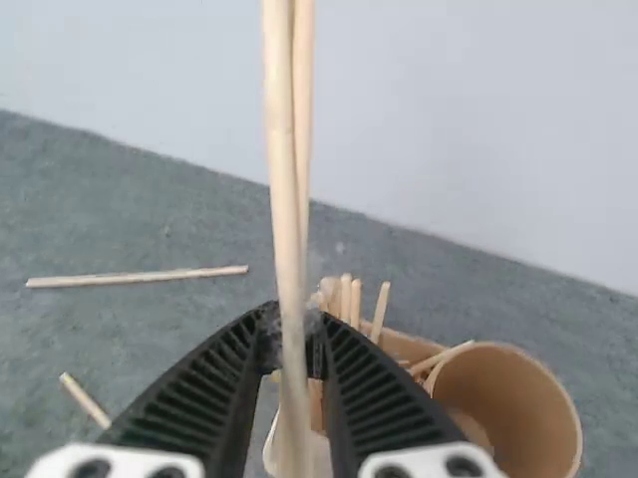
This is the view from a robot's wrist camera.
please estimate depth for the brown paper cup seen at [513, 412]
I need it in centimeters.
Roughly 25.6cm from the viewpoint.
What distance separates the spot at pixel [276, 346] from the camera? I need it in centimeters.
Around 11.7cm.
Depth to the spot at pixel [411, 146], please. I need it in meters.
Its depth is about 0.453m.
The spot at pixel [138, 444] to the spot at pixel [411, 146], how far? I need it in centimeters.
Straight line: 41.3cm.
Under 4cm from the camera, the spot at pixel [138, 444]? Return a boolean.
false
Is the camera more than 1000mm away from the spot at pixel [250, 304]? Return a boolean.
false
